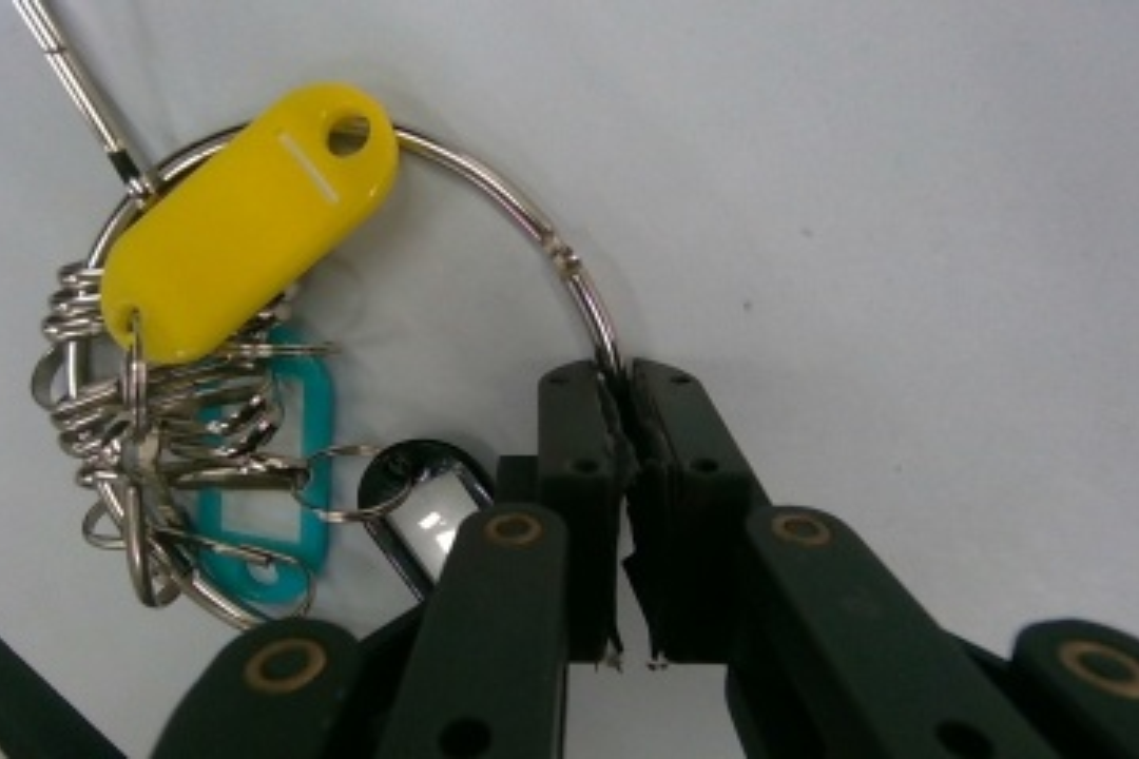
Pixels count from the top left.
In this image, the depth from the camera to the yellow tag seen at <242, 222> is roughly 9.1 cm.
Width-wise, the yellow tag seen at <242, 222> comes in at 2.0 cm.
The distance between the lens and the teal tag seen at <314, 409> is 10.9 cm.
